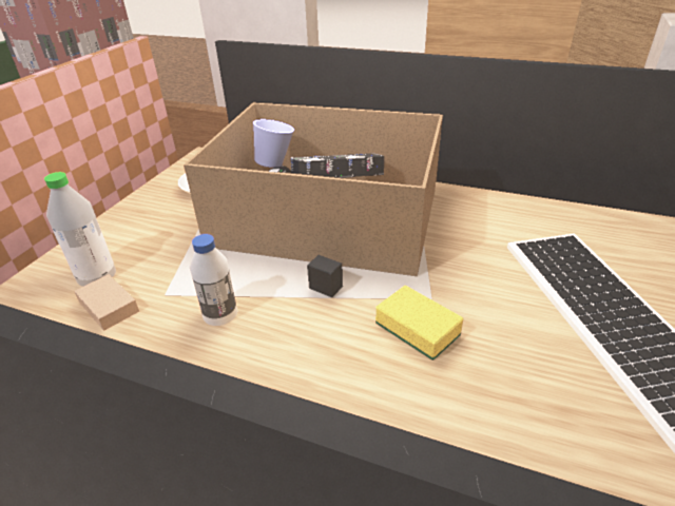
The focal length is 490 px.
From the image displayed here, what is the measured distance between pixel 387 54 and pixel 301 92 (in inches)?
10.10

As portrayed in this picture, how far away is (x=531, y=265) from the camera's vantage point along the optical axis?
0.817 m

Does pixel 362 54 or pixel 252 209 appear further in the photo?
pixel 362 54

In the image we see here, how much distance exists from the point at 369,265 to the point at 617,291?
1.278ft

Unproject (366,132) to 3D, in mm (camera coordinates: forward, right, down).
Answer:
(1008, 60, -251)

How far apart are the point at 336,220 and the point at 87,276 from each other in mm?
431

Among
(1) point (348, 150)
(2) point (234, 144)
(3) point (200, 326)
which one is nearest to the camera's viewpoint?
(3) point (200, 326)

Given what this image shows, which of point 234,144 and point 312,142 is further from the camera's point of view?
point 312,142

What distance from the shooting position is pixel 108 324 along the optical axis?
74.2 cm

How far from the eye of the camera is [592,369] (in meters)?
0.655

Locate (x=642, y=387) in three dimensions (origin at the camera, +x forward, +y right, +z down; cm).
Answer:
(61.3, 38.5, 17.0)

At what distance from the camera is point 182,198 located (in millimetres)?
1063

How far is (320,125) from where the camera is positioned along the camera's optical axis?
1.027 metres

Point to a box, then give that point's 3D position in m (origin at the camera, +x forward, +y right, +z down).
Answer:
[107, 302], at (0.757, -0.359, 0.076)

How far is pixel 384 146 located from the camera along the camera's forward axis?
3.333ft

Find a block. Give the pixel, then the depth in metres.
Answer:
(325, 275), 0.762 metres

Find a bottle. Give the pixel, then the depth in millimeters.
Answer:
(212,281), 694 millimeters

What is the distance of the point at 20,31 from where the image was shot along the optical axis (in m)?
2.196

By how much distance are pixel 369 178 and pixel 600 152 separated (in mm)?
523

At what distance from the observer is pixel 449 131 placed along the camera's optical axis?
1.187 m
